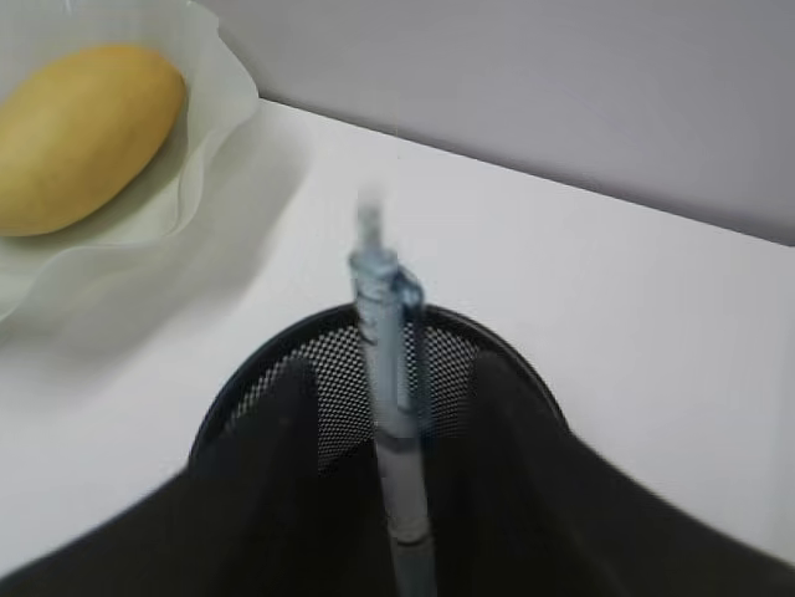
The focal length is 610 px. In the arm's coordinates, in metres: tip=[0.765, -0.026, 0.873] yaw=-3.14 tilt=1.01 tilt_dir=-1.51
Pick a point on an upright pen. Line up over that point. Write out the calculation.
Upright pen: at (398, 423)
Spot straight below the gripper: (397, 420)
Error right in the image ≈ 0.000 m
Error up in the image ≈ 0.000 m
Image right, in the arm's axes = (cos(yaw), sin(yaw)) = (cos(-3.14), sin(-3.14)) = (-1.000, -0.002)
Image up, in the arm's axes = (-sin(yaw), cos(yaw)) = (0.002, -1.000)
Move = error right × image right + error up × image up = 0.000 × (-1.000, -0.002) + 0.000 × (0.002, -1.000) = (0.000, 0.000) m
Target = tip + move = (0.765, -0.026) + (0.000, 0.000) = (0.765, -0.026) m
Distance to move = √(0.000² + 0.000²) = 0.000 m
Lined up before the move (within 0.02 m)? 0.000 < 0.02, so yes
